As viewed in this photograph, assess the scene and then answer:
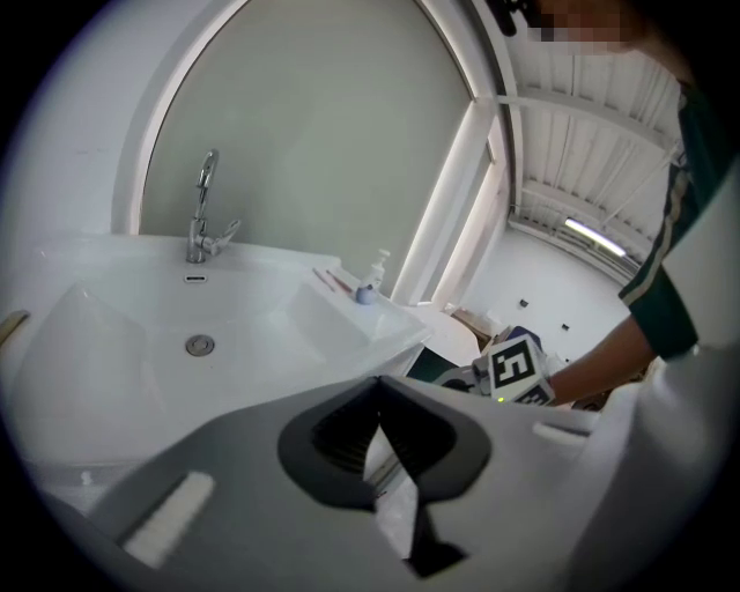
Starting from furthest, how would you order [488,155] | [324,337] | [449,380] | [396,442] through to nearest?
[488,155] > [324,337] > [449,380] > [396,442]

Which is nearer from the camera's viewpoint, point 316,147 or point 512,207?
point 316,147

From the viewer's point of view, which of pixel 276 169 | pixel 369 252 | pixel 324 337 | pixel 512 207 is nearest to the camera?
pixel 324 337

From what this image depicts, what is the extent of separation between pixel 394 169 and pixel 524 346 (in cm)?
105.9

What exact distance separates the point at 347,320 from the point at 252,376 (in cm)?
24.6

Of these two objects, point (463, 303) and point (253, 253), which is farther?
point (463, 303)

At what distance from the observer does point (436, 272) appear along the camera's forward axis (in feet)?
6.658

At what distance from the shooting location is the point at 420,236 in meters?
1.361

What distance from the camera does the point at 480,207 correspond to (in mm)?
1932

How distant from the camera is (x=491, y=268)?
355.0cm

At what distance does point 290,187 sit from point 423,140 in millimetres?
932

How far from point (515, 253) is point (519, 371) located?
14.712 ft

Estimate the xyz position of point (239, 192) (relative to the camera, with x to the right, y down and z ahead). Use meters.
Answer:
(-0.452, -0.347, 0.458)

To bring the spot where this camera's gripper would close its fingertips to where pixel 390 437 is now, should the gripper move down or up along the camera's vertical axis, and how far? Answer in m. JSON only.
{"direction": "down", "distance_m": 0.035}

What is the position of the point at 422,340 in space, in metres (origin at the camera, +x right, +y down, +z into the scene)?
(0.126, 0.118, 0.424)

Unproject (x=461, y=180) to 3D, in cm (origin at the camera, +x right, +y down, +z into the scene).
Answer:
(70.3, -89.5, 114.3)

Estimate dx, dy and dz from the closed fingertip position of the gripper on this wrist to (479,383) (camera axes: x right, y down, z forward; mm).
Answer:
(140, 71, 95)

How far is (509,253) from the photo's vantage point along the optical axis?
10.927 ft

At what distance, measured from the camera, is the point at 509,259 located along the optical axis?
131.27 inches

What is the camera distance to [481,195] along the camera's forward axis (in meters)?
1.899

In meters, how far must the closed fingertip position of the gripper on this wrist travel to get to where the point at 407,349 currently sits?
0.258

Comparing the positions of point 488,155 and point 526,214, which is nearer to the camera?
point 488,155

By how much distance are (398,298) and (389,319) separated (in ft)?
3.337

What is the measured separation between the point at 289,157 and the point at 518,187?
341.0 centimetres

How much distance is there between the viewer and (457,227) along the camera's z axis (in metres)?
1.860

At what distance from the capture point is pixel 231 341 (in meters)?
0.341

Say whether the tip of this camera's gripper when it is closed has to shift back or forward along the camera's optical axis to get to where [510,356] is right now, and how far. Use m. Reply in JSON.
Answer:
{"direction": "forward", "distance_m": 0.060}
